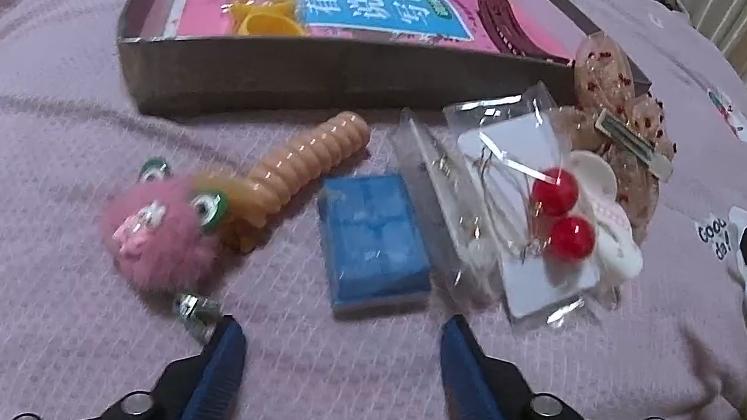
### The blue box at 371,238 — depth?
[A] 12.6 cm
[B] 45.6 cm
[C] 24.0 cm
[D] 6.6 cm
A

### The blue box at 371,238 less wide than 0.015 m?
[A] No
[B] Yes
A

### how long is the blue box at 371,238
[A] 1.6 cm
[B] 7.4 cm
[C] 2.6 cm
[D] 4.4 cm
D

